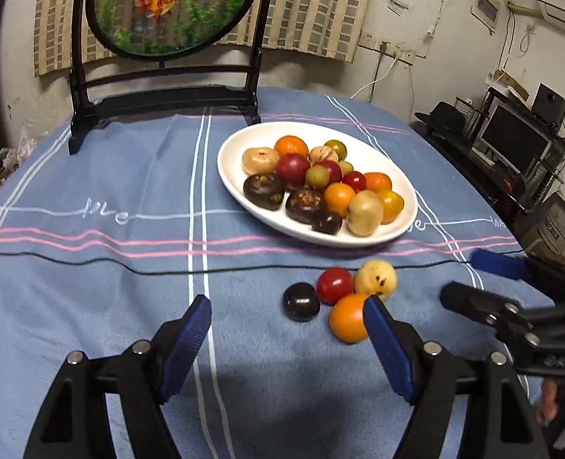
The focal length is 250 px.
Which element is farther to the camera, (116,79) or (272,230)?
(116,79)

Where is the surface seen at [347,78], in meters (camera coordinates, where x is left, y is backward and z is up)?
(-0.303, -1.002, 0.713)

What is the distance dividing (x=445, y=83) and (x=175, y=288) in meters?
1.606

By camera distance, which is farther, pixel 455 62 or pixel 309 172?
pixel 455 62

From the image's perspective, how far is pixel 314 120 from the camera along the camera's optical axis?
459 mm

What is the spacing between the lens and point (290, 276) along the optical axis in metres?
0.216

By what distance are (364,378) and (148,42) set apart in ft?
1.758

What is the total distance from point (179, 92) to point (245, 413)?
47.8cm

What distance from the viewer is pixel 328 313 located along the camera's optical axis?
7.78 inches

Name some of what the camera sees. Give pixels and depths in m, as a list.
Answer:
- plate (398, 233): 0.228 m

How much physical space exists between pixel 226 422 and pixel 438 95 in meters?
1.626

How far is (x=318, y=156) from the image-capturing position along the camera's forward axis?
0.995 feet

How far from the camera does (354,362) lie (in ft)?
0.554

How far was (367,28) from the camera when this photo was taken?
824mm

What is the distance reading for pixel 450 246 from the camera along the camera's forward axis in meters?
0.274

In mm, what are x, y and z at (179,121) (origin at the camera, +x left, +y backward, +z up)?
(187, -397, 195)

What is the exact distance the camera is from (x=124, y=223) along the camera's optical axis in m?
0.222

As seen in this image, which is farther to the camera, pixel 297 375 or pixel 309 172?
pixel 309 172
